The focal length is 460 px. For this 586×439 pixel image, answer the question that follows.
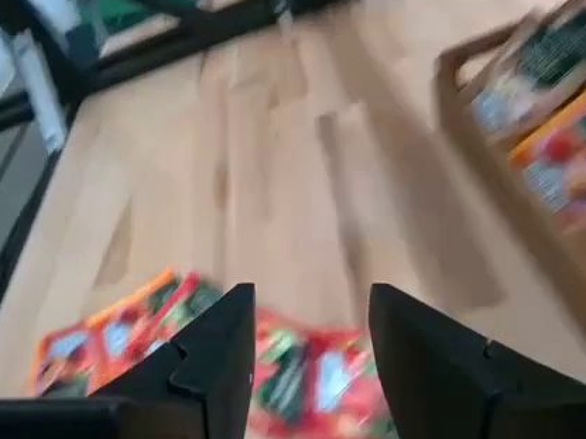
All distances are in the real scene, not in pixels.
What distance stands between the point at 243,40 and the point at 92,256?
34.0 centimetres

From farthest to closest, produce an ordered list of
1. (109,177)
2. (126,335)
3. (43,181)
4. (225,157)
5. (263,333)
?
(43,181) > (109,177) > (225,157) > (126,335) > (263,333)

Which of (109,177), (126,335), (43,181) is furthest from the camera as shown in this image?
(43,181)

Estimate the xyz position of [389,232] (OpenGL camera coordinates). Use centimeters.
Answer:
(6.6, -0.9, -31.9)

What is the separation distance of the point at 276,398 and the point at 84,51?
0.58 meters

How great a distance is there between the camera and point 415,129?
14.90 inches

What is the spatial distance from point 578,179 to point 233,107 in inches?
13.36

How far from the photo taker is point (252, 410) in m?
0.26

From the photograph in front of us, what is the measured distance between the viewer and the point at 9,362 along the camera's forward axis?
1.164ft

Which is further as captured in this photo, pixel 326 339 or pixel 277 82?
pixel 277 82

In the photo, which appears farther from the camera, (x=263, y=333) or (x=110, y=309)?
(x=110, y=309)

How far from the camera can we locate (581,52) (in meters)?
0.27

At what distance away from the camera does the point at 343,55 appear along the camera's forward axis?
486 millimetres

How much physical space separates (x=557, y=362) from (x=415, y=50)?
12.60 inches

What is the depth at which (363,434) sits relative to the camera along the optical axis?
0.24m

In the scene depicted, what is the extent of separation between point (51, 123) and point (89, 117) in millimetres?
47

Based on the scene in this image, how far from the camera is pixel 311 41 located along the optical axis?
527 mm

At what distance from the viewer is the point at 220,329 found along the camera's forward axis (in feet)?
0.26

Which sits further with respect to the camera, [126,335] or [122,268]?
[122,268]

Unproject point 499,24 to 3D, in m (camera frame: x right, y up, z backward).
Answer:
(0.192, 0.182, -0.433)

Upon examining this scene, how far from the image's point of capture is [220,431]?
0.07m

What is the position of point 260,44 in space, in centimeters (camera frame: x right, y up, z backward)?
(-4.0, 21.6, -56.6)

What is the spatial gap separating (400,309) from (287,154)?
33.1 cm
